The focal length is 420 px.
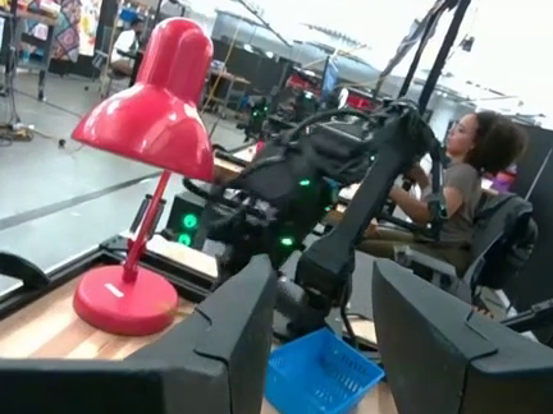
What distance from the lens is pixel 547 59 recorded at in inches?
175.17

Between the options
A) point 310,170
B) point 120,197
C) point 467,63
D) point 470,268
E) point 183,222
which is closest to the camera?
point 310,170

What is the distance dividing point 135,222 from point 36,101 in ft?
18.112

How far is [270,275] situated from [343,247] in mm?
563

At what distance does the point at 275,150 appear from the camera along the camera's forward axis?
0.440 metres

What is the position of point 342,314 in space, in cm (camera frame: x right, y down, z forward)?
(11.1, 18.2, 69.3)

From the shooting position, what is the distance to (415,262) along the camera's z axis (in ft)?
5.697

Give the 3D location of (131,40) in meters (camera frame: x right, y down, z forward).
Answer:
(-1.921, -2.212, 5.526)

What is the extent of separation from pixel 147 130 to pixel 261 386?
0.279 metres

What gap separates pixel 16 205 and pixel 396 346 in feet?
10.158

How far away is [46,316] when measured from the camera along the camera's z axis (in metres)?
0.551

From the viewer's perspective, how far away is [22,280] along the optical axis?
568mm

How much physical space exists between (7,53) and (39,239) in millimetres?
2742

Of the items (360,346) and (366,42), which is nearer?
(360,346)

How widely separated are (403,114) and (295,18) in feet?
16.654

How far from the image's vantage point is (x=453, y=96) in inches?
196.31

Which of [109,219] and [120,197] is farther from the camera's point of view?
[120,197]

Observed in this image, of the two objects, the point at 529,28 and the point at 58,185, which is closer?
the point at 58,185

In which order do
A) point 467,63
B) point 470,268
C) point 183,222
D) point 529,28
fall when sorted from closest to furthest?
point 470,268 < point 183,222 < point 529,28 < point 467,63

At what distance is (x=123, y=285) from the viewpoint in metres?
0.629

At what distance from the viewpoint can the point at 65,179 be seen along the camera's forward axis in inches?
132.19

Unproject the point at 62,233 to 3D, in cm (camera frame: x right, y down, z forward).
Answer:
(-130.0, 16.0, 254.5)

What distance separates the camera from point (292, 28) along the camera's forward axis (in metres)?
5.209
